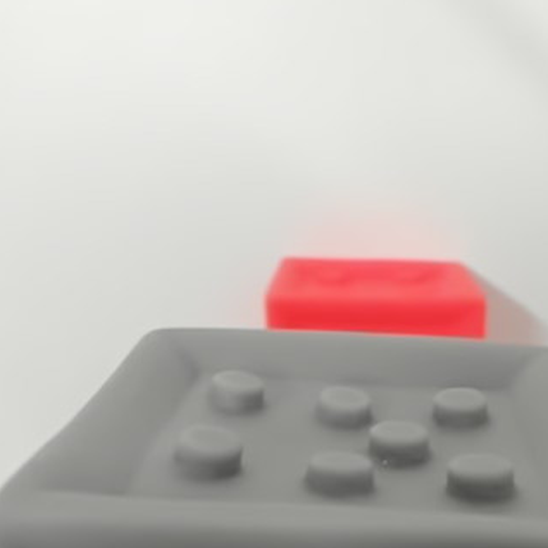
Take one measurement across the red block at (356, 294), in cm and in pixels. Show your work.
Actual size ≈ 5.3 cm
Edges: (268, 291), (485, 300)
Apparent size = √((485 - 268)² + (300 - 291)²) = 217 px
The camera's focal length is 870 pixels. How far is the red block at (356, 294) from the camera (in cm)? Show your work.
Distance from the camera = focal length × actual size / apparent size = 870 × 5.3 / 217 = 21.2 cm
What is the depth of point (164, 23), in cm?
23.7
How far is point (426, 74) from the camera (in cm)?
24.2
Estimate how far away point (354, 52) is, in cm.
24.0
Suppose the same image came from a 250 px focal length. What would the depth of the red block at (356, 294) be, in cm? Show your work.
Distance from the camera = focal length × actual size / apparent size = 250 × 5.3 / 217 = 6.1 cm
